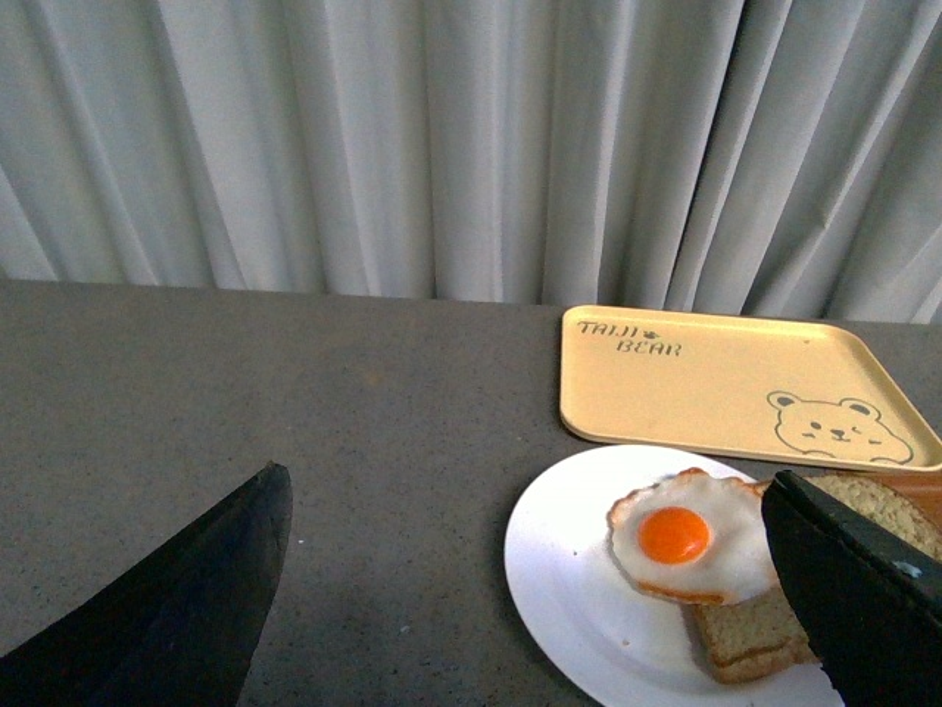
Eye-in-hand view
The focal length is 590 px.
* **left/right shift for the plate at [567, 576]:** 5.2 cm to the right
* **gripper tip distance to the fried egg at [680, 535]:** 29.6 cm
* **fingers-to-plate at [567, 576] vertical offset, tool frame:** 23.0 cm down
* **the plate at [567, 576] along-axis offset from the fingertips:** 17.2 cm
